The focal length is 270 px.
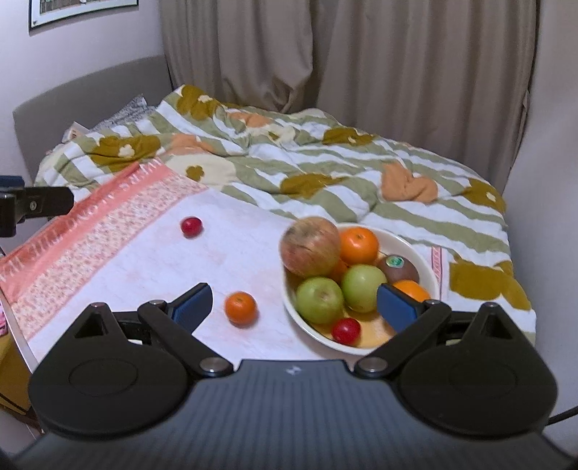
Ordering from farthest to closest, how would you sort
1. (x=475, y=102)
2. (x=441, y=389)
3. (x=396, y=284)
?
(x=475, y=102) → (x=396, y=284) → (x=441, y=389)

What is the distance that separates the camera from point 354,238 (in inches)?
13.65

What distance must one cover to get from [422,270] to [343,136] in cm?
96.6

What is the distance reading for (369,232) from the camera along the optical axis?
1.157ft

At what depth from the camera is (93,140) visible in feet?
2.913

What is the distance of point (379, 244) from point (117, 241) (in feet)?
1.361

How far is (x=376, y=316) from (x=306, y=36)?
127.4 centimetres

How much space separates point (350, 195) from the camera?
0.764 metres

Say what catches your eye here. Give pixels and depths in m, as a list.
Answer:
- bowl (308, 327): 0.265 m
- big apple (311, 246): 0.283 m
- small red fruit (346, 330): 0.267 m
- stickered kiwi (398, 268): 0.309 m

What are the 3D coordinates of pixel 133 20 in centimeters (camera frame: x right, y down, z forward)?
(-98.8, -132.4, 107.5)

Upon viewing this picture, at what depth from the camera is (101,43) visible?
3.163ft

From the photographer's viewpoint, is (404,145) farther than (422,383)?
Yes

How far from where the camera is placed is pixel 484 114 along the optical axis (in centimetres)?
98.2

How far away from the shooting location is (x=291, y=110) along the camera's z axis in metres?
1.406

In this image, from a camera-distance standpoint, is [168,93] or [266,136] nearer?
[266,136]

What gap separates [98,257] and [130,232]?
7.3 cm

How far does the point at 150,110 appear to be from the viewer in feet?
4.320

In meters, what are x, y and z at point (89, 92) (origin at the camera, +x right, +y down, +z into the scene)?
(-1.080, -0.747, 1.007)
